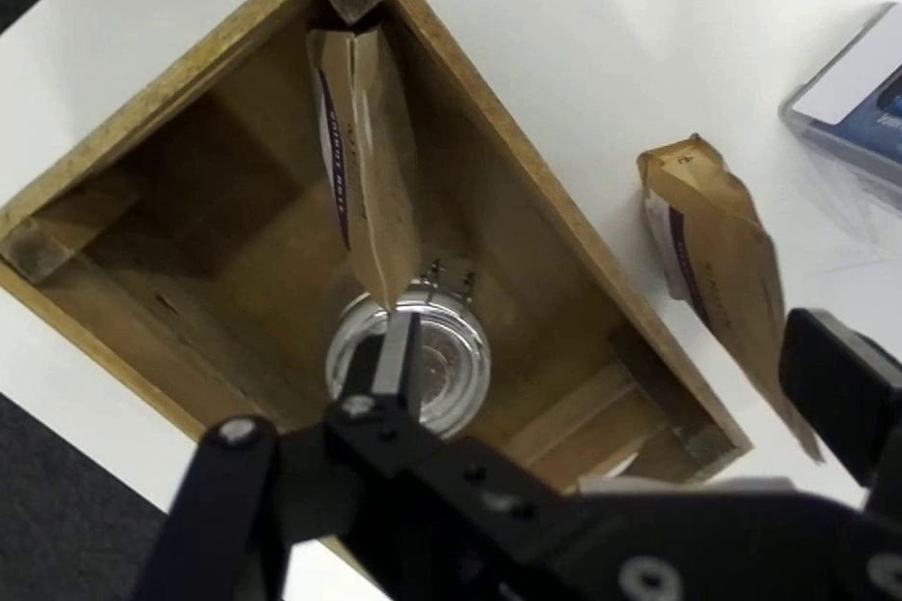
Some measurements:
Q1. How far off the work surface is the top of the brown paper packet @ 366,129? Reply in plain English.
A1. Measured up from the work surface, the highest point of the brown paper packet @ 366,129 is at 15.4 cm.

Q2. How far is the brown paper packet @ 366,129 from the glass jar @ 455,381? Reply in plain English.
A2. The distance from the brown paper packet @ 366,129 to the glass jar @ 455,381 is 16.7 cm.

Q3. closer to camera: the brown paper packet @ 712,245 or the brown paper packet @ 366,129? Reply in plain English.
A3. In the comparison between the brown paper packet @ 712,245 and the brown paper packet @ 366,129, the closer to the camera is the brown paper packet @ 366,129.

